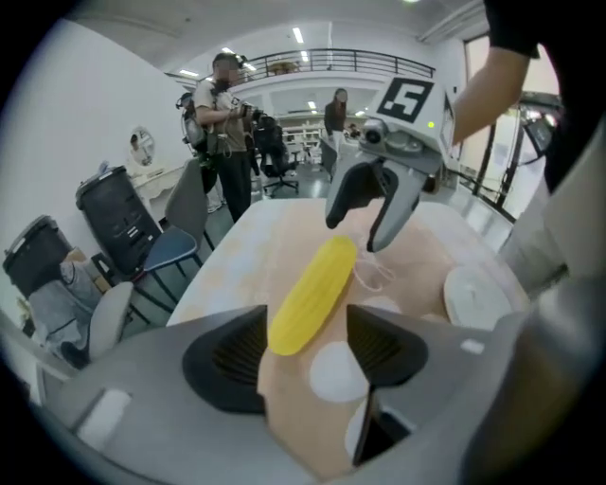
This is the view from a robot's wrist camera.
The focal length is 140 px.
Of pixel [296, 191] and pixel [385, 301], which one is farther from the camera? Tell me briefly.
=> Pixel [296, 191] lies farther out.
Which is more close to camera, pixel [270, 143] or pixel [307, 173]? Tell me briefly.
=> Pixel [270, 143] is nearer the lens.
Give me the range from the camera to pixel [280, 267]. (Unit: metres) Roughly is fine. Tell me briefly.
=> It's roughly 0.2 m from the lens.
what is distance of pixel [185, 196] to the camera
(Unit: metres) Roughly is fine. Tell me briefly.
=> 0.5 m or so.
